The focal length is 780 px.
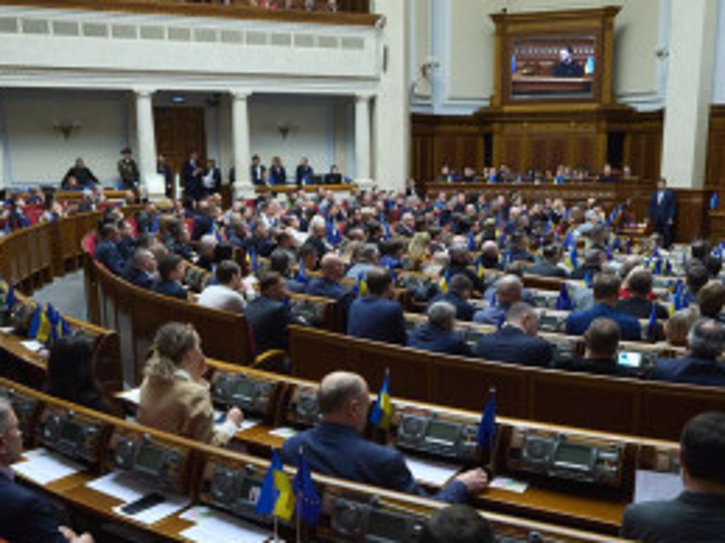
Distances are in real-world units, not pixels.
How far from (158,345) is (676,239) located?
1417 cm

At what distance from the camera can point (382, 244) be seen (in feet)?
30.1

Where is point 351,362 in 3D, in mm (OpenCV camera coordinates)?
(-92, 651, 5472)

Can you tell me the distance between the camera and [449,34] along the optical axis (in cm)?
1971

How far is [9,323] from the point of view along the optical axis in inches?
243

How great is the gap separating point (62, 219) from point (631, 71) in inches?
540

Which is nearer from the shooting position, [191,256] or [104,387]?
[104,387]

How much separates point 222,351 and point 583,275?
4.76 m

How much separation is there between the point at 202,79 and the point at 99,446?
1407cm

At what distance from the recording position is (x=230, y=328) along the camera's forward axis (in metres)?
5.88

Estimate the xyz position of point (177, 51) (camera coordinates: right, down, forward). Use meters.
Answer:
(-3.85, -4.49, 16.29)

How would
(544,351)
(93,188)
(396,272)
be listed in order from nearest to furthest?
(544,351) < (396,272) < (93,188)

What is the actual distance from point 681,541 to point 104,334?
4.28 m

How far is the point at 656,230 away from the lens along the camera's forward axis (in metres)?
15.8

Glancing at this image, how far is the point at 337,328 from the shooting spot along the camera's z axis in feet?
21.9

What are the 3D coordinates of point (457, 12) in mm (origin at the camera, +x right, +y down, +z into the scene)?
(2291, -6329, 19794)

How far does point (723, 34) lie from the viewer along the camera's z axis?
16.2 m

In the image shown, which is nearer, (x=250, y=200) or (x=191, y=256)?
(x=191, y=256)

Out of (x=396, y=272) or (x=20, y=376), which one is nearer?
(x=20, y=376)

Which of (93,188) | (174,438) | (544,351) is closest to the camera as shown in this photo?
(174,438)

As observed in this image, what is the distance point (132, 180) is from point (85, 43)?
2822mm

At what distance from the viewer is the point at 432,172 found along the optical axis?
19.9 m

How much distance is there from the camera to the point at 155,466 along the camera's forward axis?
3417 mm
